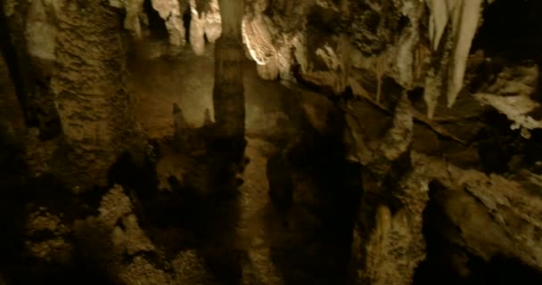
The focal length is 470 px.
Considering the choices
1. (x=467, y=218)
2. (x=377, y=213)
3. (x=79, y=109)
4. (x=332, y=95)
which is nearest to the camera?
(x=377, y=213)

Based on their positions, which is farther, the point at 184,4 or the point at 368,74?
the point at 184,4

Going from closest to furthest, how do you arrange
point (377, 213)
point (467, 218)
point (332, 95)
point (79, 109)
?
point (377, 213)
point (79, 109)
point (467, 218)
point (332, 95)

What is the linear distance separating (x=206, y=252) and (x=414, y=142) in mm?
2390

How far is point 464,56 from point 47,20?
3.77 metres

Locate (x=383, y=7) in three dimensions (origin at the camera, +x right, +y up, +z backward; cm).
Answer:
(107, 129, -450)

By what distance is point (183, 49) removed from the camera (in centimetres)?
660

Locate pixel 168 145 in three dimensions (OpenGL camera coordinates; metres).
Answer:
(-1.34, -0.04, -6.20)

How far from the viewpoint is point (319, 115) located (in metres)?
6.48

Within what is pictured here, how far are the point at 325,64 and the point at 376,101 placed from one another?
70cm

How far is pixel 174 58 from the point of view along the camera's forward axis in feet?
21.6

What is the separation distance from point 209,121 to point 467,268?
12.0ft

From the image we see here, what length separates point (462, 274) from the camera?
5.28 meters

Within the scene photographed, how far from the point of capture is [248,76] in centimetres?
652

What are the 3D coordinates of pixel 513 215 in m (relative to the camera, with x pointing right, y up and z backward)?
(2.22, -0.67, -4.31)

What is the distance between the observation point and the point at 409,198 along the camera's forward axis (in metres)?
3.71

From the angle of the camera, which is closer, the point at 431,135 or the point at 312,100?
the point at 431,135

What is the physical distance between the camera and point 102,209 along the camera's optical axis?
13.1 ft

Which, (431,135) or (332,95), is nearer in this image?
(431,135)

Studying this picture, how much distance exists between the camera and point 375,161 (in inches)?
158

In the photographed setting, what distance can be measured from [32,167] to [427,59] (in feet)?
12.0

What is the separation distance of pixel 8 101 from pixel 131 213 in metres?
1.61

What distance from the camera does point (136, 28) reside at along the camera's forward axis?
618cm
